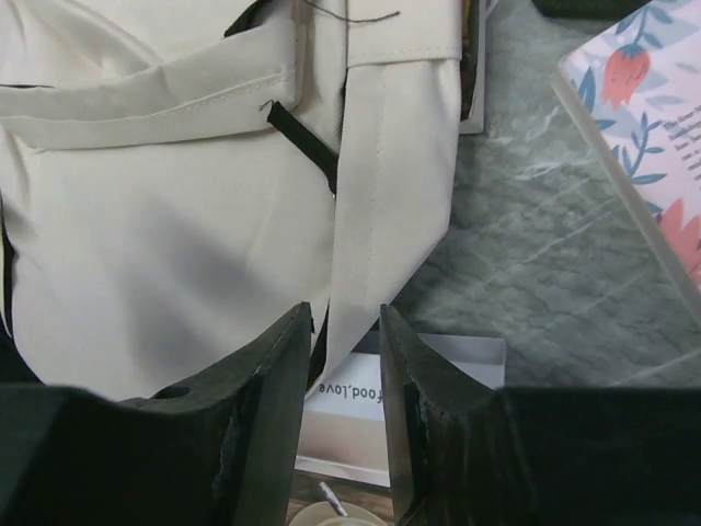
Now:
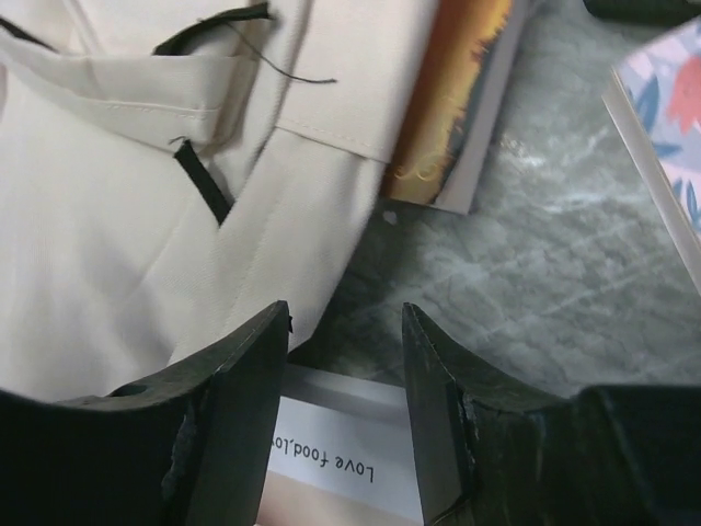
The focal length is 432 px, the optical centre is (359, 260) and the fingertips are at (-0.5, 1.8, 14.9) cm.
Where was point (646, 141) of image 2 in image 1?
[589, 118]
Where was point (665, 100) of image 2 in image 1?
[599, 86]
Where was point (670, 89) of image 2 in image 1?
[602, 77]
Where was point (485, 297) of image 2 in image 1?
[477, 255]
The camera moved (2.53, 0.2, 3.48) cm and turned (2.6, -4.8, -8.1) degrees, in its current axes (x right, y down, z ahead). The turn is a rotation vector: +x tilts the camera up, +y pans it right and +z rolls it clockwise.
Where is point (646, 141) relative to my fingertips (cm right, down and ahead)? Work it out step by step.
In image 1: (589, 118)
Lens distortion: small
With the camera's turn undone = (589, 118) rotated by (-2.6, 4.8, 8.1) degrees = (652, 170)
Parallax in y = 170 − 141 = 29 px
Pixels from centre = 170 − 260 = -90 px
Depth = (focal length × move down − pixels from centre × move ahead) ÷ parallax = (432 × 0.2 − (-90) × 3.48) ÷ 29 = (86.4 − (-313.2)) ÷ 29 = 399.6 ÷ 29 = 13.8 cm
Right of the camera = (x − centre x) × depth ÷ focal length = (646 − 359) × 13.8 ÷ 432 = 9.2 cm
Down from the camera = (y − centre y) × depth ÷ focal length = (141 − 260) × 13.8 ÷ 432 = -3.8 cm
Offset = (right, down, depth) − fingertips = (9.2, -3.8, 13.8) − (-0.5, 1.8, 14.9) = (9.7, -5.6, -1.1) cm
Between the fingers? no
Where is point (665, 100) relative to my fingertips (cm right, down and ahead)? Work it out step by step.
In image 1: (599, 86)
Lens distortion: small
With the camera's turn undone = (599, 86) rotated by (-2.6, 4.8, 8.1) degrees = (667, 139)
Parallax in y = 139 − 100 = 39 px
Pixels from centre = 139 − 260 = -121 px
Depth = (focal length × move down − pixels from centre × move ahead) ÷ parallax = (432 × 0.2 − (-121) × 3.48) ÷ 39 = (86.4 − (-421.08)) ÷ 39 = 507.48 ÷ 39 = 13.0 cm
Right of the camera ≈ 9.4 cm
Down from the camera ≈ -4.9 cm
Offset = (right, down, depth) − fingertips = (9.4, -4.9, 13.0) − (-0.5, 1.8, 14.9) = (9.9, -6.7, -1.9) cm
Between the fingers? no
